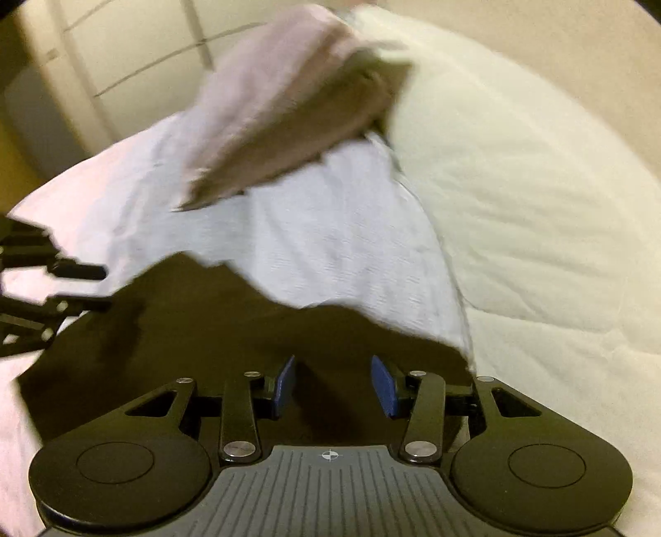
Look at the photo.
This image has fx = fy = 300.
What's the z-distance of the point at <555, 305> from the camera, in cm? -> 19.6
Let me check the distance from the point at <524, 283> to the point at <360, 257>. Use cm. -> 19.9
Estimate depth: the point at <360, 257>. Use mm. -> 374
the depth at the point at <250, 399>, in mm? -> 79
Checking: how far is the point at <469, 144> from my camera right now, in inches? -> 11.8
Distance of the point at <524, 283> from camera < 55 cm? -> Yes
